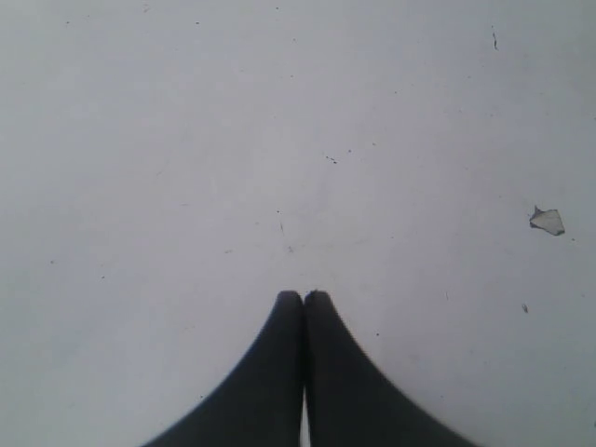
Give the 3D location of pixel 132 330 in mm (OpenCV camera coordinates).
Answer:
(-77, 60, 219)

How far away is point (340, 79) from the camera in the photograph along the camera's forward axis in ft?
1.174

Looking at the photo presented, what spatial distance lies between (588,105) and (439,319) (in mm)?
238

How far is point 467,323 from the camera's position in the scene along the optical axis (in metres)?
0.232

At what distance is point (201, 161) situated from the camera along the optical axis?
291 millimetres

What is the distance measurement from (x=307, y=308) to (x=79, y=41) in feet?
1.147

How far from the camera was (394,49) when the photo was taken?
389mm

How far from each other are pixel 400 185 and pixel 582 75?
21.5 cm

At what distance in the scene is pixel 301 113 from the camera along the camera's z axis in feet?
1.077

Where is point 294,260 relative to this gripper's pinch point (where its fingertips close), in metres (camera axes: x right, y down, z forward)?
(-0.002, -0.001, 0.129)

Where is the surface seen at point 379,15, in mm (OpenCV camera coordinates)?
(76, -172, 423)

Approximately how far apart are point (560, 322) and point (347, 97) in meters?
0.201

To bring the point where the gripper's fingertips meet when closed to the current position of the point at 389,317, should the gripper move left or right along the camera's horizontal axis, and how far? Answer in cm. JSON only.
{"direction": "right", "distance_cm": 4.5}

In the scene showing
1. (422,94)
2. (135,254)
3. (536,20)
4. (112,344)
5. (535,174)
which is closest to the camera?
(112,344)

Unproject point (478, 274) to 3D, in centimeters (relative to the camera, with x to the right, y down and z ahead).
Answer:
(9.9, 3.9, 25.1)

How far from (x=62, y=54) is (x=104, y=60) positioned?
3.3 centimetres

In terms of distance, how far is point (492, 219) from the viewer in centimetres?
27.7

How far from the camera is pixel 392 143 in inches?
12.36

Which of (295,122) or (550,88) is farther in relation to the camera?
(550,88)

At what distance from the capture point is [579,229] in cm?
27.6

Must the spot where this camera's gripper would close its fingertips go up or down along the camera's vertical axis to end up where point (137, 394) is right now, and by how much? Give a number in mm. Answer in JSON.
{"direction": "down", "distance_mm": 51}

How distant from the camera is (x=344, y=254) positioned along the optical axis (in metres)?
0.253

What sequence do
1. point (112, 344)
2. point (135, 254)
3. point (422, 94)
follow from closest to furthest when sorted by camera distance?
point (112, 344) < point (135, 254) < point (422, 94)

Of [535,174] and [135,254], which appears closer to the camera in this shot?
[135,254]

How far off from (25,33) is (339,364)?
1.310ft

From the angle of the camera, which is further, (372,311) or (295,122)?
(295,122)

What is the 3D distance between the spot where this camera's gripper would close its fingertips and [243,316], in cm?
11.3
